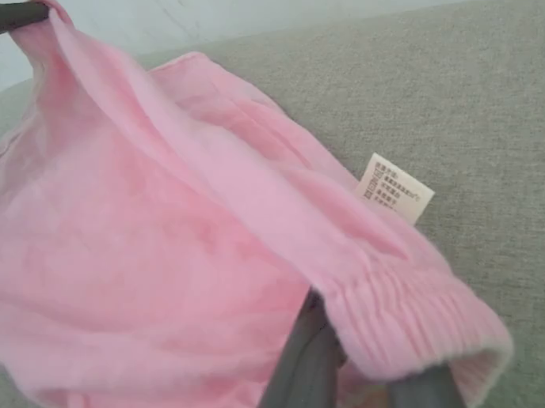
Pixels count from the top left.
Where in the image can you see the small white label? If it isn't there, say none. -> (396, 188)
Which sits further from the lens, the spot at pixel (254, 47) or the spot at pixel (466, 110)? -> spot at pixel (254, 47)
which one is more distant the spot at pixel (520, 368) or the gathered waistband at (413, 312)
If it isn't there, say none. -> spot at pixel (520, 368)
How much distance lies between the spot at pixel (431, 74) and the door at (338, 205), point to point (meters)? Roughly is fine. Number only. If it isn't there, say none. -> none
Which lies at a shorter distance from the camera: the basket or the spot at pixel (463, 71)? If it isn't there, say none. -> none
